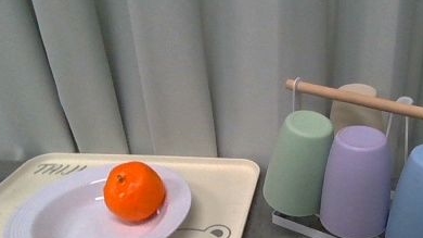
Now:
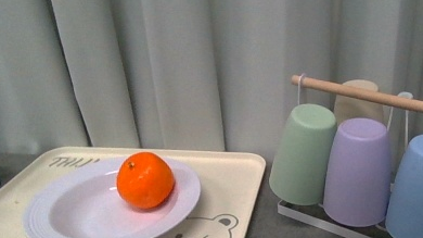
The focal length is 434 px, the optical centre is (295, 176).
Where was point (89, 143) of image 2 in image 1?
[76, 149]
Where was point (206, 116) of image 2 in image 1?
[197, 121]
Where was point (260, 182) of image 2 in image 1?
[254, 189]
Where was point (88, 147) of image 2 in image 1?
[75, 153]
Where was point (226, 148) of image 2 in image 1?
[218, 153]
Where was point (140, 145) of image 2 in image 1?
[129, 150]
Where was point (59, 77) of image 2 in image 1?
[42, 81]
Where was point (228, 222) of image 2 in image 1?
[220, 233]
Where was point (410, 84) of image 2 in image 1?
[409, 87]
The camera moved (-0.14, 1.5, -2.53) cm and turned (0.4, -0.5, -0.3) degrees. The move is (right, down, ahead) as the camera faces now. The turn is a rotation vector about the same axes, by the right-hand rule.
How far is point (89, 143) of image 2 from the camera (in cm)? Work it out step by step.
Match in image 1: (76, 149)
Lens distortion: small
Corrected for the turn = (76, 149) rotated by (-0.4, 0.5, 0.3) degrees = (81, 151)
Disparity in x = 81 - 89 = -8 px, too small to triangulate
Estimated depth ≈ 74.8 cm
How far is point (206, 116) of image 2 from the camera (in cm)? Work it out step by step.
Match in image 1: (197, 121)
Lens distortion: small
Corrected for the turn = (197, 121) rotated by (-0.4, 0.5, 0.3) degrees = (201, 124)
Disparity in y = 124 - 116 = 8 px, too small to triangulate
Estimated depth ≈ 68.9 cm
